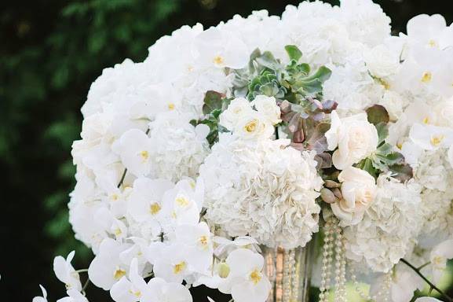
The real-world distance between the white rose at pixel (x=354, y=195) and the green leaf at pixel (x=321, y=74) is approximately 20 cm.
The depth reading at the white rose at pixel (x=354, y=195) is 150 cm.
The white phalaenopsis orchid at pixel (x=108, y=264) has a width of 7 cm.
